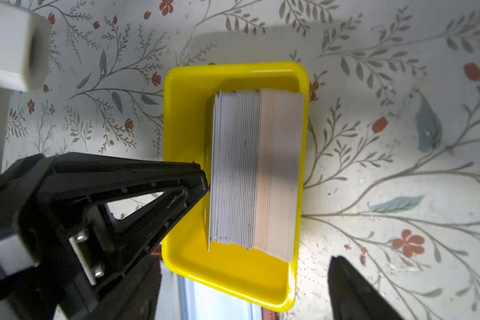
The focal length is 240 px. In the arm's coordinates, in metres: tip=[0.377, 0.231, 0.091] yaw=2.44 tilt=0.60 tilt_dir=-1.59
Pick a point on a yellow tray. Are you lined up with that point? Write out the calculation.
Yellow tray: at (244, 273)
Spot straight below the gripper: (274, 236)
Offset right in the image ~ -0.027 m
Offset up in the image ~ -0.035 m
Image right, in the arm's axes = (cos(yaw), sin(yaw)) = (cos(2.44), sin(2.44)) = (-0.764, 0.645)
Image up, in the arm's axes = (-sin(yaw), cos(yaw)) = (-0.645, -0.764)
Move = offset right * image right + offset up * image up = -0.027 * (-0.764, 0.645) + (-0.035) * (-0.645, -0.764) = (0.043, 0.009) m
New position = tip + move = (0.377, 0.231) + (0.043, 0.009) = (0.420, 0.240) m
Distance to move = sqrt(0.043**2 + 0.009**2) = 0.044 m
Lined up (within 0.02 m)? 0.044 >= 0.02, so no
